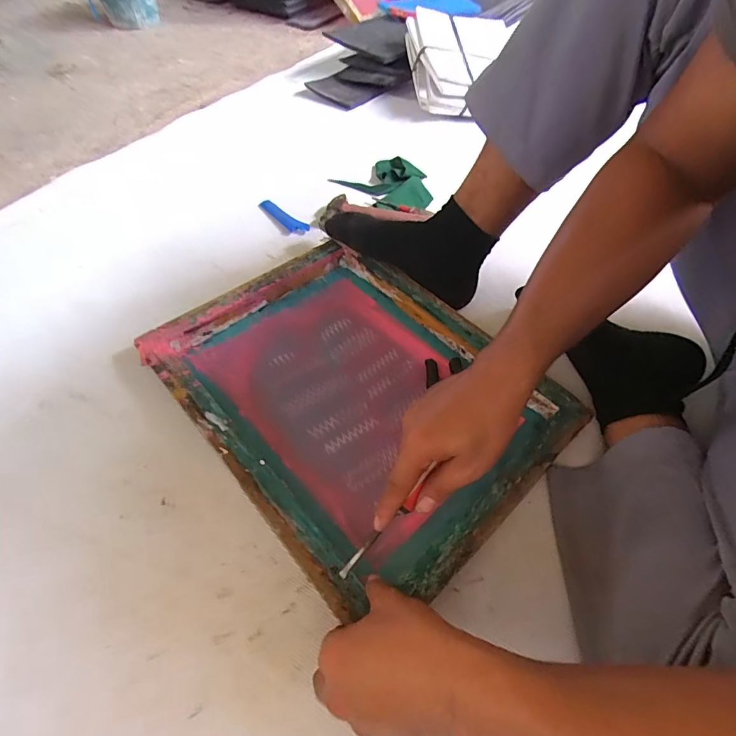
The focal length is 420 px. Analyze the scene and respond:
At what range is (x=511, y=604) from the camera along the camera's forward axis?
1.319 feet

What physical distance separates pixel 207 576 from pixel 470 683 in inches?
10.47

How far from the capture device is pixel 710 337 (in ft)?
1.525

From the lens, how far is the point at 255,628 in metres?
0.378

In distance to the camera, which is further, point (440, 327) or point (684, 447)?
point (440, 327)

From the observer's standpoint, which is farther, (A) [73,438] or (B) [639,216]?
(A) [73,438]

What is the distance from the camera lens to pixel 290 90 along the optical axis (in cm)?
101.7

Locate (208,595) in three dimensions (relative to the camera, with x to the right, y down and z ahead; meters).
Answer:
(-0.151, 0.216, 0.395)

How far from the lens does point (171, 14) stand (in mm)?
1380

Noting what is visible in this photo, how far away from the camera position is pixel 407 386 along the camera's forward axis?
53.4 centimetres

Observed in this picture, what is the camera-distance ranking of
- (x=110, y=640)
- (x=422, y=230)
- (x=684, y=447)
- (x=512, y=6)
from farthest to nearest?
(x=512, y=6)
(x=422, y=230)
(x=684, y=447)
(x=110, y=640)

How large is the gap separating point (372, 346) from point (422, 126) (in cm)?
66.0

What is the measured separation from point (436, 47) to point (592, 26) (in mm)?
664

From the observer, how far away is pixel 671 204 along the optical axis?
0.320 m

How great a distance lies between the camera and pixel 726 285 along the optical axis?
0.446 metres

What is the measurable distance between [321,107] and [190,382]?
2.702 feet

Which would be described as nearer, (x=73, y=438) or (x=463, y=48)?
(x=73, y=438)

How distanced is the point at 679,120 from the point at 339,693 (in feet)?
1.513

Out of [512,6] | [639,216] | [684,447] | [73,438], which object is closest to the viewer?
[639,216]

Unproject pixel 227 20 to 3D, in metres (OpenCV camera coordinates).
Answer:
(-0.458, -1.131, 1.359)

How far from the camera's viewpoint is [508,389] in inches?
13.07

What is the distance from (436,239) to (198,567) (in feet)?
1.597

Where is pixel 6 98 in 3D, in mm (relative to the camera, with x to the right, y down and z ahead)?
(-874, -650, 1008)
